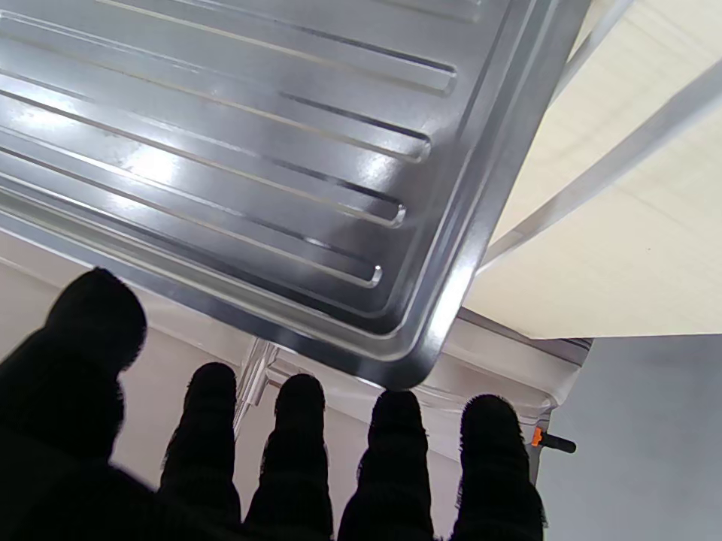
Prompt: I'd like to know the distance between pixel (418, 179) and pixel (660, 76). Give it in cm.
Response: about 13.8cm

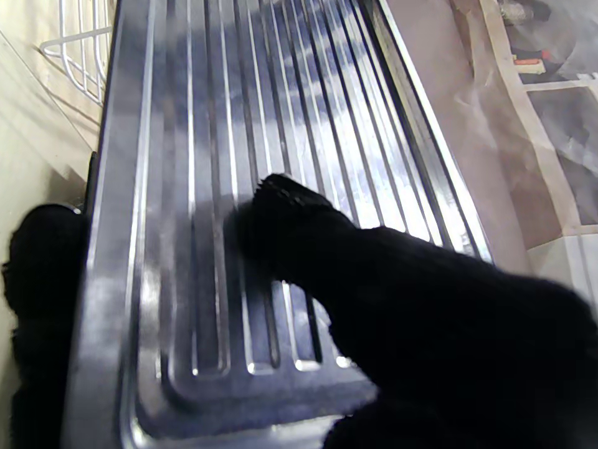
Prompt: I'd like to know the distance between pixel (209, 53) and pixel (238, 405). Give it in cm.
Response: about 12.7cm

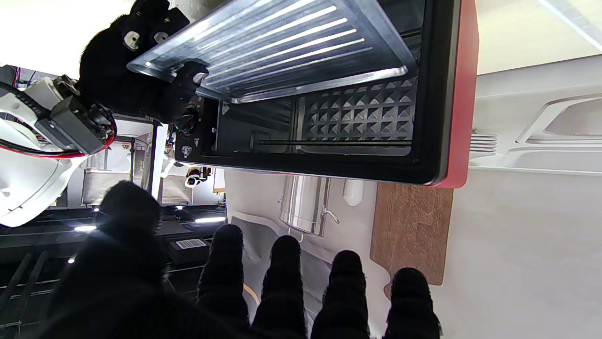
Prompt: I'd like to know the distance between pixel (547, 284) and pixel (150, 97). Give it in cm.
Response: about 57.8cm

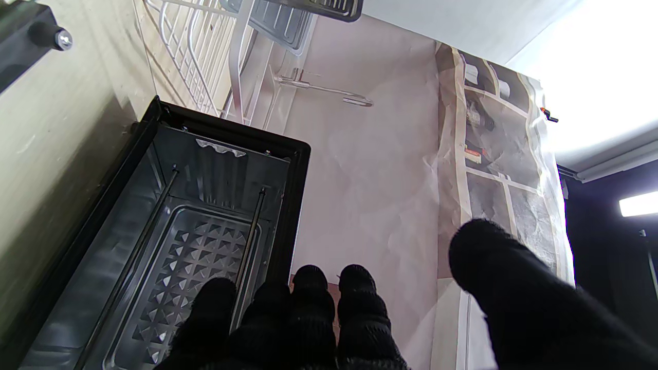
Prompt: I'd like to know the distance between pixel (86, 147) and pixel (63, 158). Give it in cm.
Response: about 2.6cm

